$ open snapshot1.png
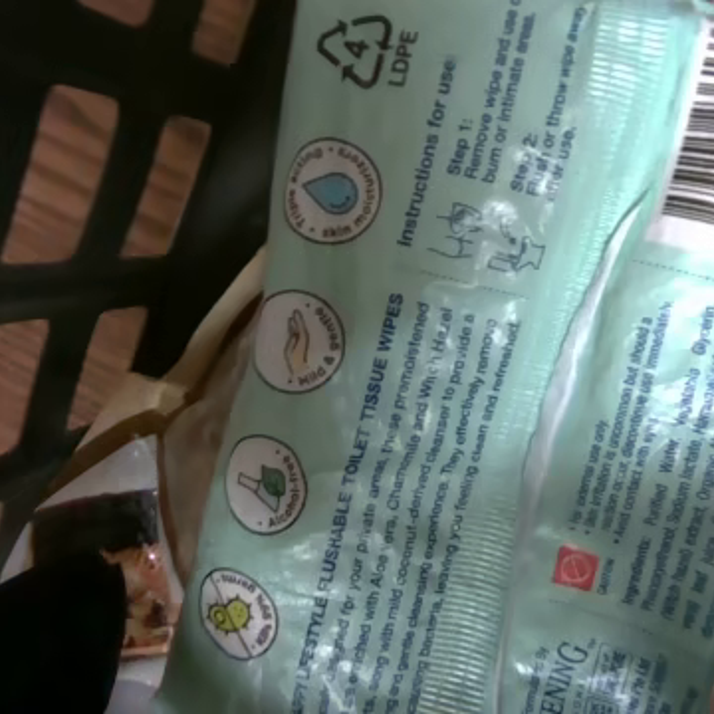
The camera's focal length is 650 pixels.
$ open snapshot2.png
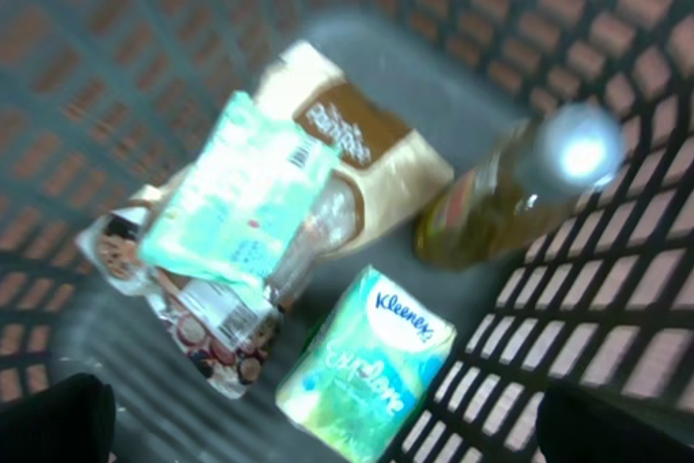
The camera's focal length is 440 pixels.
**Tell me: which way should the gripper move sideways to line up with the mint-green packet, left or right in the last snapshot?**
left

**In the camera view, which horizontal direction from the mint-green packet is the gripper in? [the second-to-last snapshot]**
left

